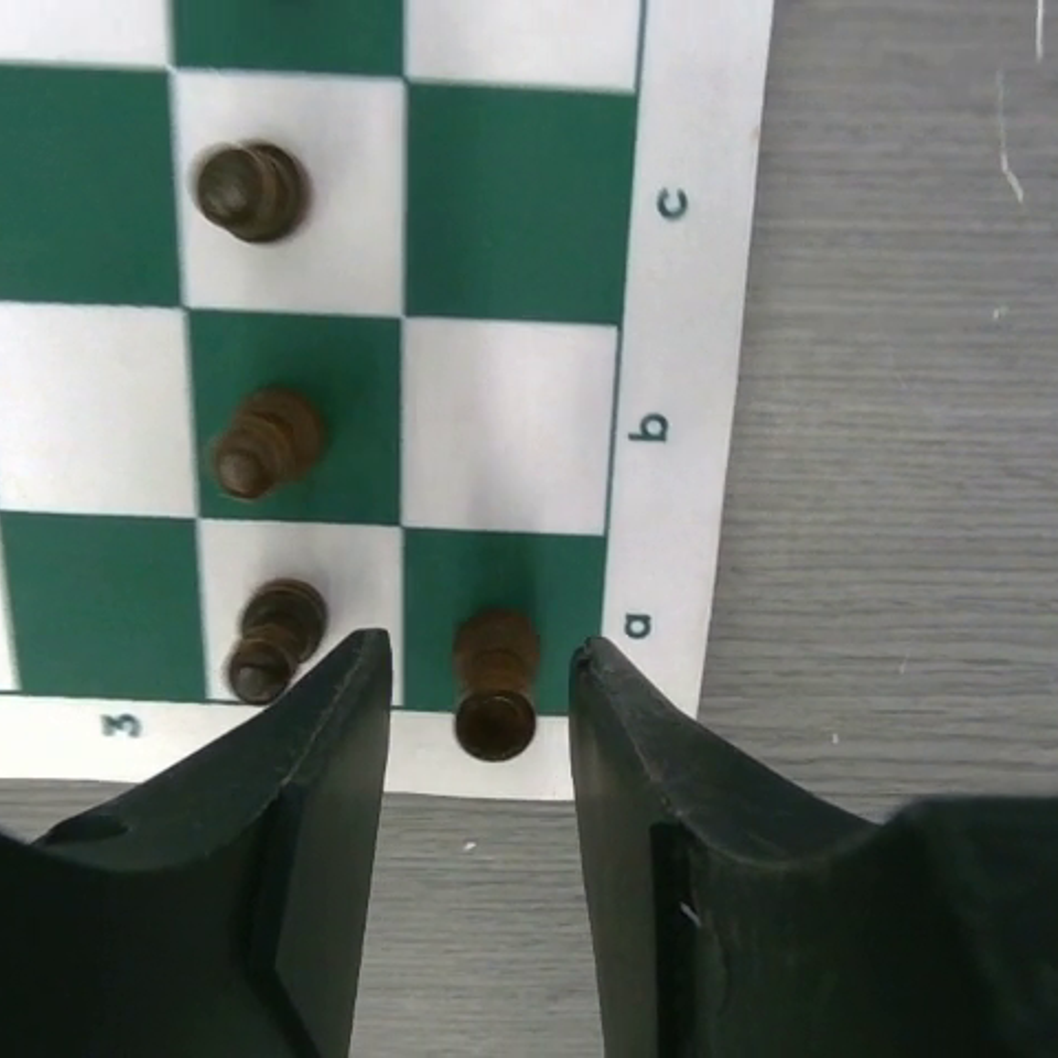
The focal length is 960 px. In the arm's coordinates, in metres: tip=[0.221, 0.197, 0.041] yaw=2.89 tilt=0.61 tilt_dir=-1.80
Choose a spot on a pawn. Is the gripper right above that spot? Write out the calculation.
Pawn: at (494, 644)
Where the gripper would land: (478, 598)
Error right in the image ≈ 0.003 m
Error up in the image ≈ -0.005 m
Image right, in the arm's axes = (cos(yaw), sin(yaw)) = (cos(2.89), sin(2.89)) = (-0.969, 0.249)
Image up, in the arm's axes = (-sin(yaw), cos(yaw)) = (-0.249, -0.969)
Move = error right × image right + error up × image up = 0.003 × (-0.969, 0.249) + (-0.005) × (-0.249, -0.969) = (-0.002, 0.006) m
Target = tip + move = (0.221, 0.197) + (-0.002, 0.006) = (0.219, 0.203) m
Distance to move = √((-0.002)² + 0.006²) = 0.006 m
Lined up (within 0.02 m)? 0.006 < 0.02, so yes
